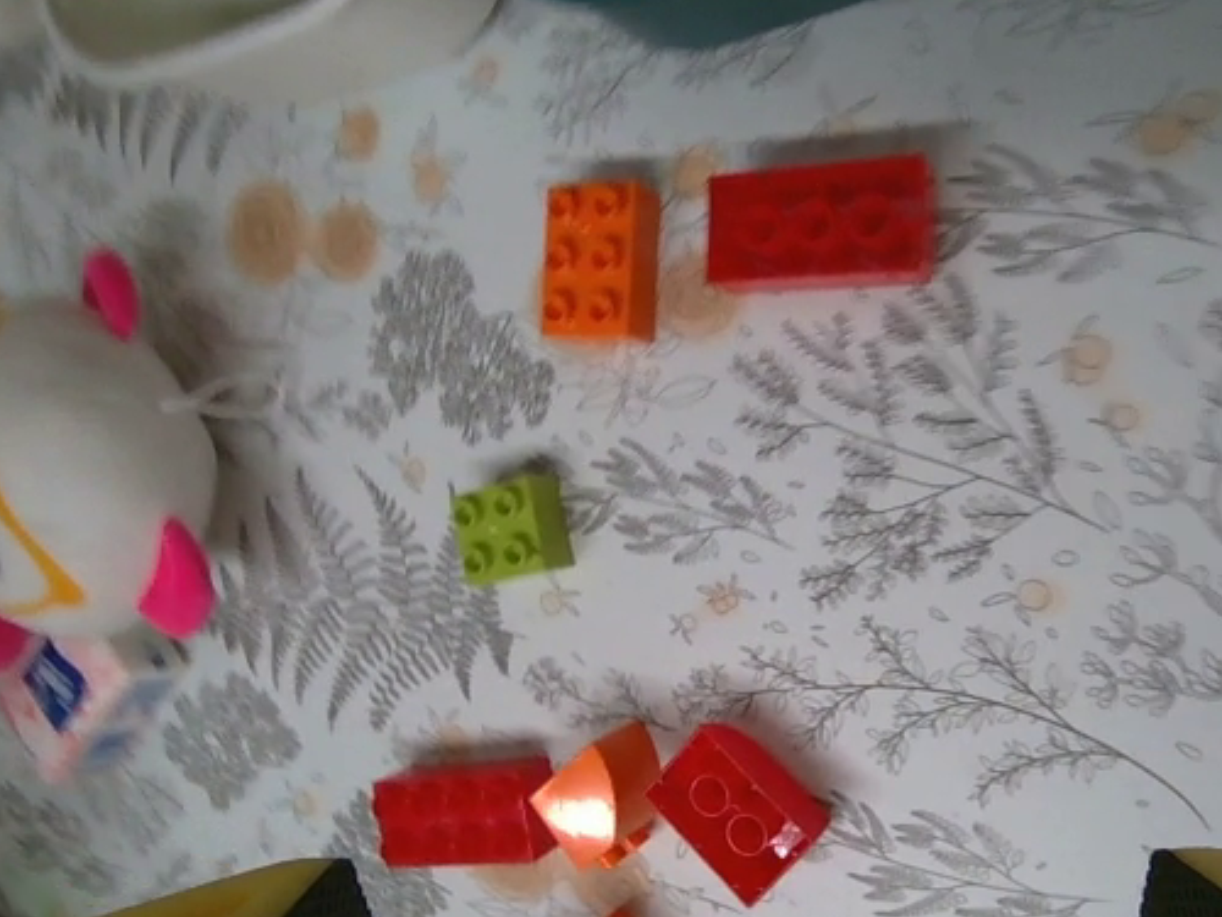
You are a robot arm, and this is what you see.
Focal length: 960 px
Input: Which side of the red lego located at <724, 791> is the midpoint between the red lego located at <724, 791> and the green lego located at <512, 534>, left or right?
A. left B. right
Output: A
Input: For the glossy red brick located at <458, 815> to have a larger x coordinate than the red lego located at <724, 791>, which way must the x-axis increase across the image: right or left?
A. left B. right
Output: A
